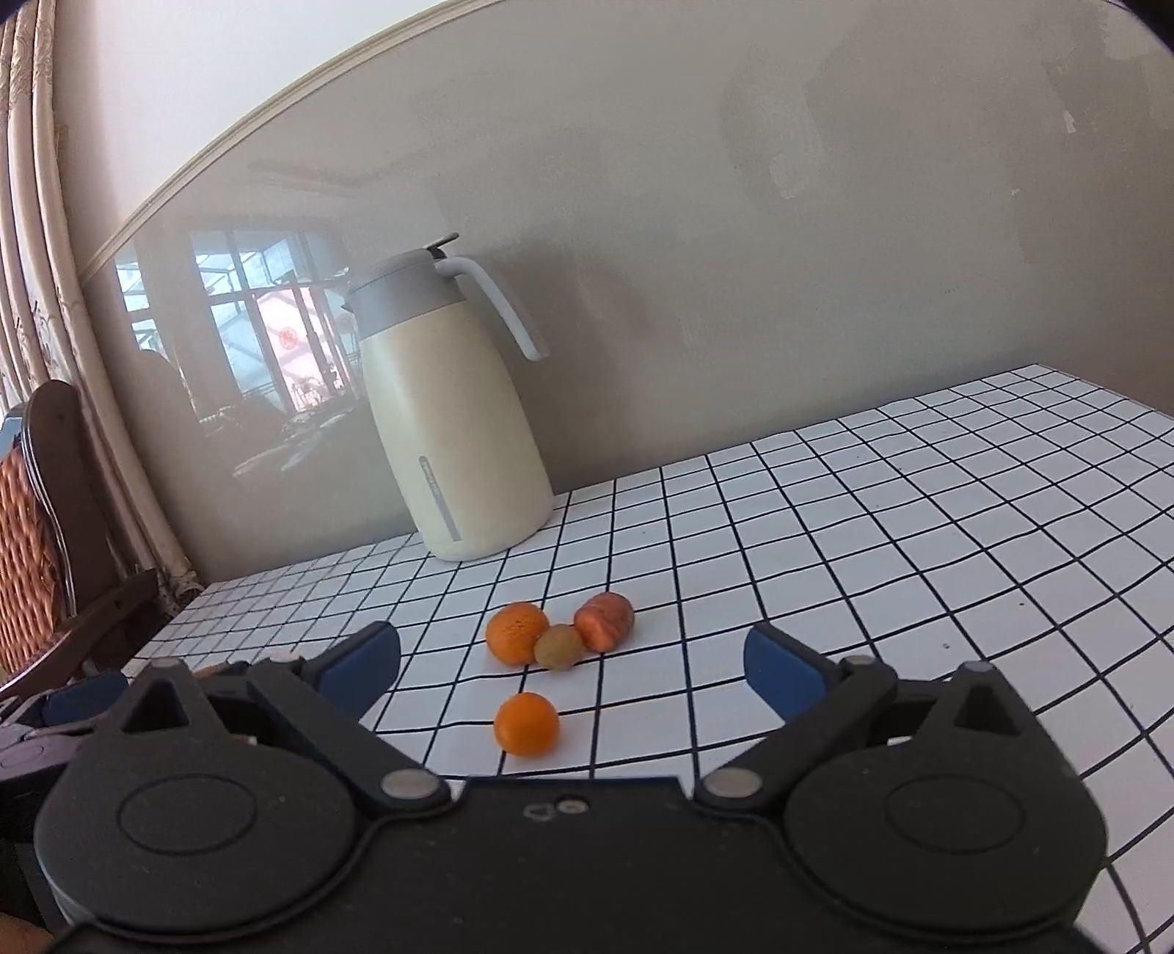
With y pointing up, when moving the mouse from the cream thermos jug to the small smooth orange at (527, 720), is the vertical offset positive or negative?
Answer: negative
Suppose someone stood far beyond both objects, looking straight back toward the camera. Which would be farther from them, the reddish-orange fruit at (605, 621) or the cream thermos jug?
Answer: the reddish-orange fruit
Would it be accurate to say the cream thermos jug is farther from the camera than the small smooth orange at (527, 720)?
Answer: yes
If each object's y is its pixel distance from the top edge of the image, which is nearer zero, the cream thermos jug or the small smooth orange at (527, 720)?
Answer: the cream thermos jug
